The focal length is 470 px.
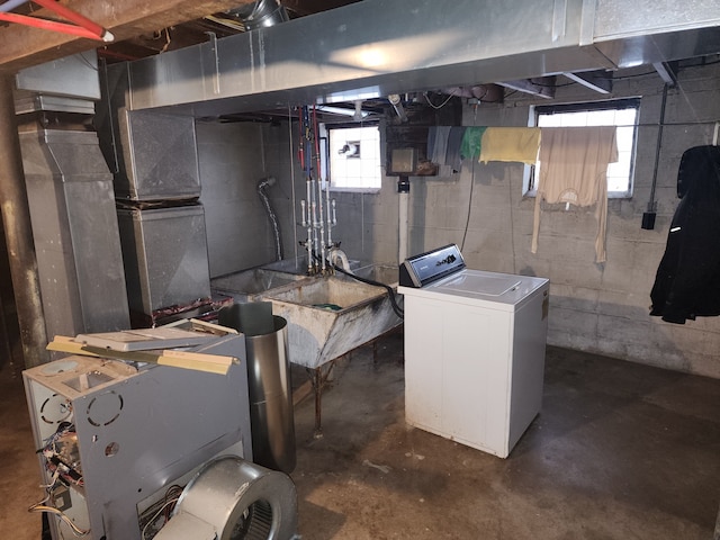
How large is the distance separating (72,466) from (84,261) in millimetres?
1107

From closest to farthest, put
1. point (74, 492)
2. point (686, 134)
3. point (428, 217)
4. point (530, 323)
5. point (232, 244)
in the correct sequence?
point (74, 492)
point (530, 323)
point (686, 134)
point (428, 217)
point (232, 244)

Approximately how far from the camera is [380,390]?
12.0 feet

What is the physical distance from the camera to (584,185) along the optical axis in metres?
3.74

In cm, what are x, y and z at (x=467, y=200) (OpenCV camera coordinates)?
(106, -68, 461)

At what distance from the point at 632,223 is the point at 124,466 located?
3943 mm

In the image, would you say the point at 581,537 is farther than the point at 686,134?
No

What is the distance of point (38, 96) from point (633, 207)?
4141 mm

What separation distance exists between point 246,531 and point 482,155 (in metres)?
3.30

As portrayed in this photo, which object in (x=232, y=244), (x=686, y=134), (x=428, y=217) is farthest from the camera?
(x=232, y=244)

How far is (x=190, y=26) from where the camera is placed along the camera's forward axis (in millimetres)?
2361

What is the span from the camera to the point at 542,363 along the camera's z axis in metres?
3.11

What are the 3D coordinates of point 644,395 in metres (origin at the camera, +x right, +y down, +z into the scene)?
(2.13, 0.94, 3.52)

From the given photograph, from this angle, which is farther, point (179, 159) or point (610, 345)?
point (610, 345)

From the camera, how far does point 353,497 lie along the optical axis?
8.19 ft

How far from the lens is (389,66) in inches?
68.5

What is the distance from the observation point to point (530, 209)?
432cm

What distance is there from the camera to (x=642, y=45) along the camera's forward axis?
1.42 metres

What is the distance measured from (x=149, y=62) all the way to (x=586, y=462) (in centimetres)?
330

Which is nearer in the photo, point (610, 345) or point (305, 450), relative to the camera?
point (305, 450)

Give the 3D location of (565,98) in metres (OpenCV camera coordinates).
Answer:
(1.74, -1.46, 3.99)

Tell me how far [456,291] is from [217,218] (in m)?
3.72

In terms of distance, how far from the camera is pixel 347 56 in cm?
183
